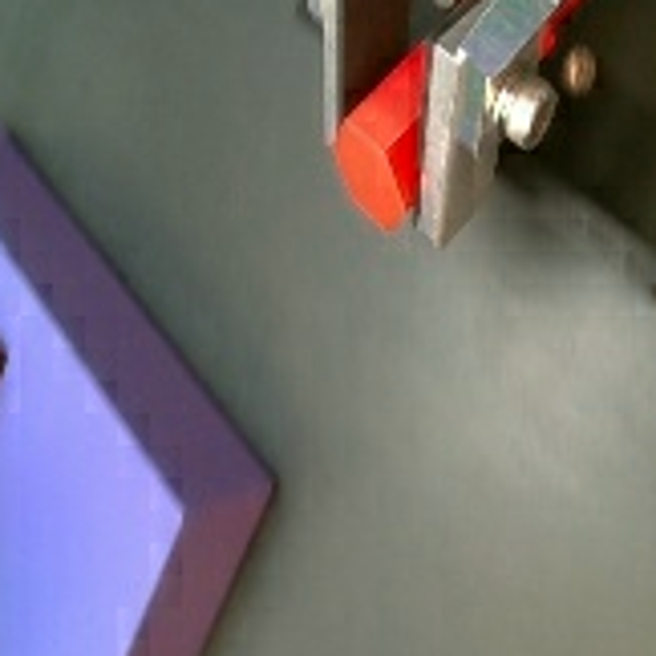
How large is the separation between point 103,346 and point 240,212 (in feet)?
0.22

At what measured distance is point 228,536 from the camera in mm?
240

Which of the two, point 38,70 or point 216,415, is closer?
point 216,415

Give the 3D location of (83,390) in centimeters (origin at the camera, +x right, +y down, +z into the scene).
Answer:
(-8.8, 1.7, 23.4)

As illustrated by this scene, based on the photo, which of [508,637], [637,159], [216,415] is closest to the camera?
[637,159]

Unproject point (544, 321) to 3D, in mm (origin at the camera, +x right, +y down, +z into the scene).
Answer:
(70, -2, 202)

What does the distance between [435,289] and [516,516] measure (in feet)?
0.21

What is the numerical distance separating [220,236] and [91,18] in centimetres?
12.2

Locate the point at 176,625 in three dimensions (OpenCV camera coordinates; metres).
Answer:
(-0.056, 0.082, 0.240)

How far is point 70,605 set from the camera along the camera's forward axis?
0.773 ft

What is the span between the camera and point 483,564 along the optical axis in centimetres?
21.2

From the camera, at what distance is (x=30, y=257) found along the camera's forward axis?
0.878 ft

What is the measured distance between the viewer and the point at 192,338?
0.28 meters

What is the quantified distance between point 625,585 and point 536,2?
0.465ft

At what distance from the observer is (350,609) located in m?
0.24

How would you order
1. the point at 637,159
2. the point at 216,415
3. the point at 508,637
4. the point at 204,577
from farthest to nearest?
the point at 216,415
the point at 204,577
the point at 508,637
the point at 637,159

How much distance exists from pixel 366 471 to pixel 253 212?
0.09 m

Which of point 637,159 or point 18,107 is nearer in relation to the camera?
point 637,159

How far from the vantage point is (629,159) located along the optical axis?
0.598 feet

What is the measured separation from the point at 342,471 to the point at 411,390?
0.04 meters

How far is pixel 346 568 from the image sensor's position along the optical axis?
0.783 ft

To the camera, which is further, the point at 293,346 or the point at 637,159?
the point at 293,346

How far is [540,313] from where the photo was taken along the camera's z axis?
202 millimetres
